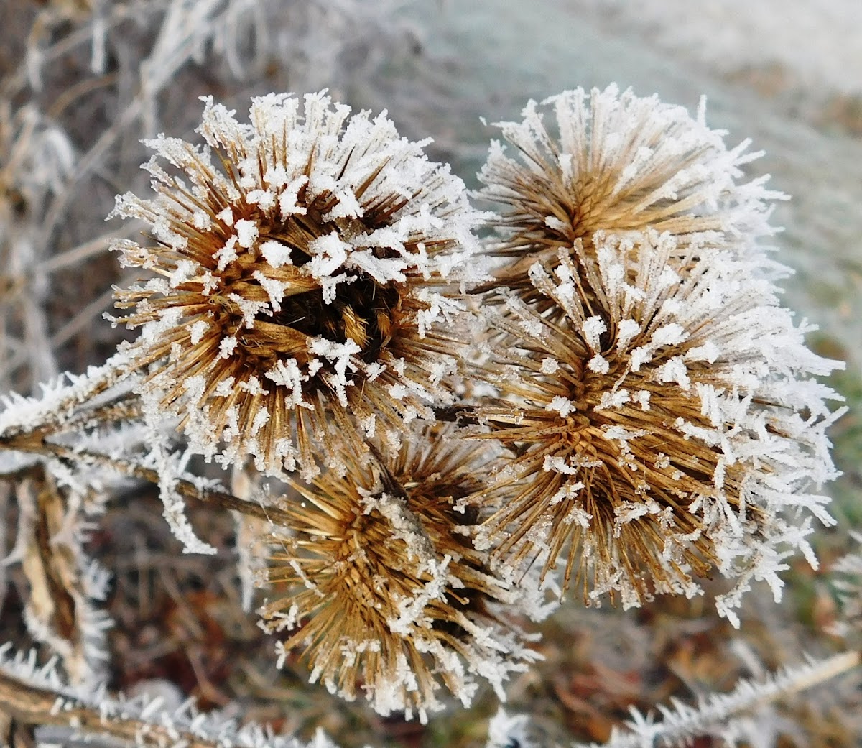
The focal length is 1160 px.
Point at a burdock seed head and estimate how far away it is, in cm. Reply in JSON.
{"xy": [655, 420], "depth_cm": 9.4}
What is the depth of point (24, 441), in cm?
12.4
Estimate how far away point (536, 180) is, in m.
0.11
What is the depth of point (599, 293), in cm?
9.6
